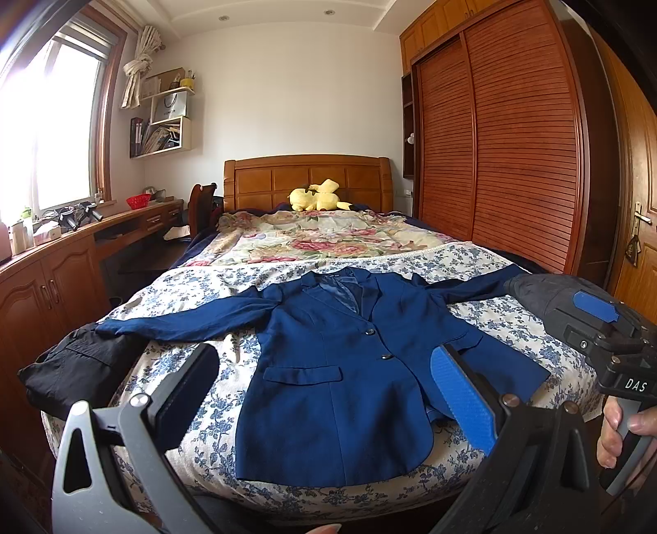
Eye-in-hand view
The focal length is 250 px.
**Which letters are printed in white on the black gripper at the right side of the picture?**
DAS

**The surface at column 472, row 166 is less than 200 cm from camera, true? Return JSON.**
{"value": true}

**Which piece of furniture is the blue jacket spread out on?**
The bed

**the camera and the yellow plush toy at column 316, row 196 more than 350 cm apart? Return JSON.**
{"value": false}

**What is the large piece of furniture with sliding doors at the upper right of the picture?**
A wooden wardrobe

